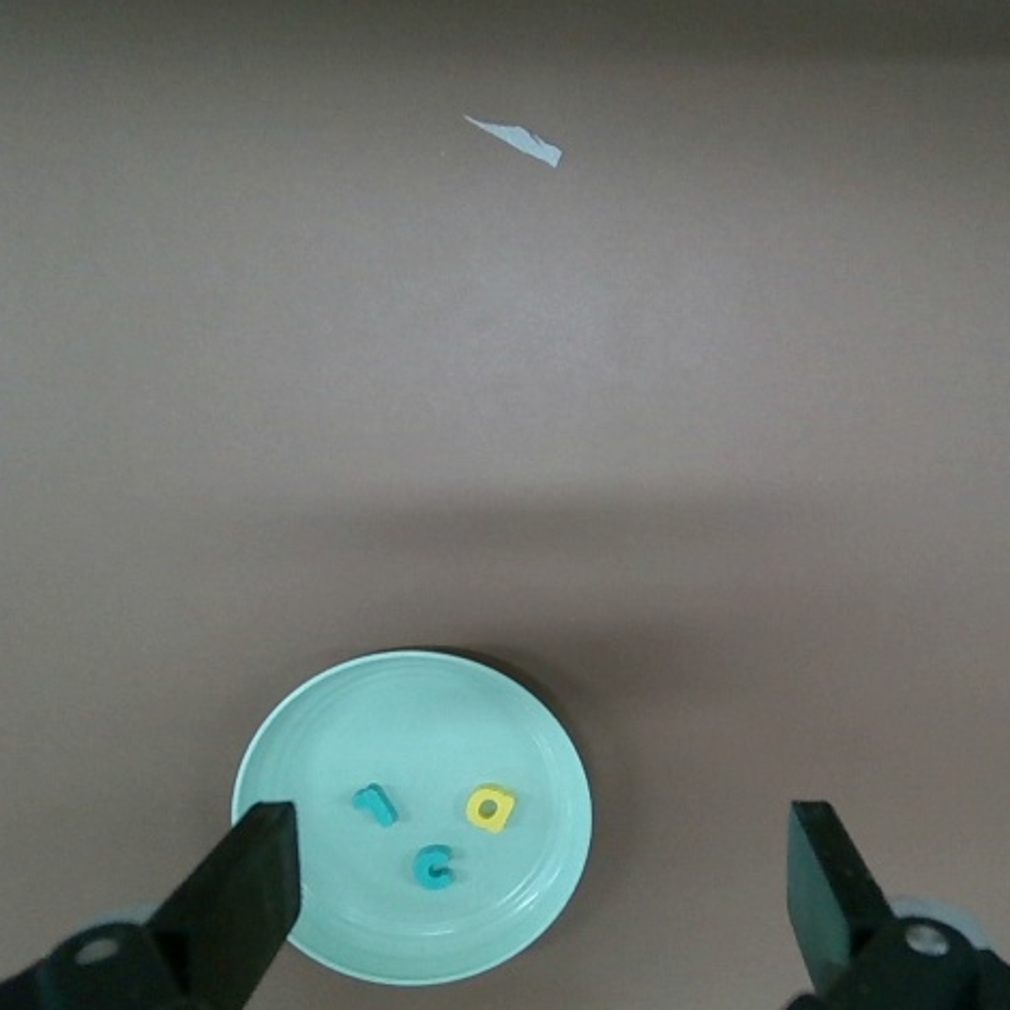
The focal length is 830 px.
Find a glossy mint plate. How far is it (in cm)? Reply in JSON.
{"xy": [432, 880], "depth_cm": 47.8}
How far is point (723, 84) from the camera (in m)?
0.45
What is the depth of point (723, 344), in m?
0.46
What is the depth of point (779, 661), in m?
0.49
